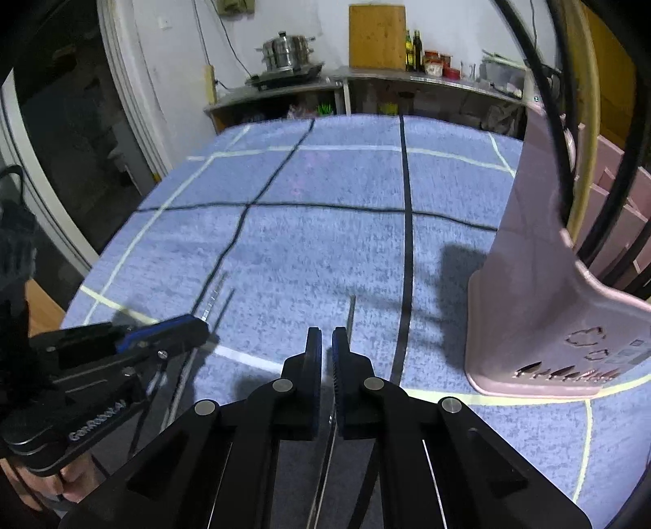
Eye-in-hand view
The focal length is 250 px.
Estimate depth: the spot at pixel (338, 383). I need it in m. It's about 0.080 m away.
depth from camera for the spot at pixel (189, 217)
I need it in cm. Maybe 27.1 cm.
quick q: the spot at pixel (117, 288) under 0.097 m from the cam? No
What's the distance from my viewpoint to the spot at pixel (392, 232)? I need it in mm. Roughly 207 mm from the viewpoint.
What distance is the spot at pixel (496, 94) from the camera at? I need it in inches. 26.3 in.
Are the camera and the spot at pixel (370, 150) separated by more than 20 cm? Yes
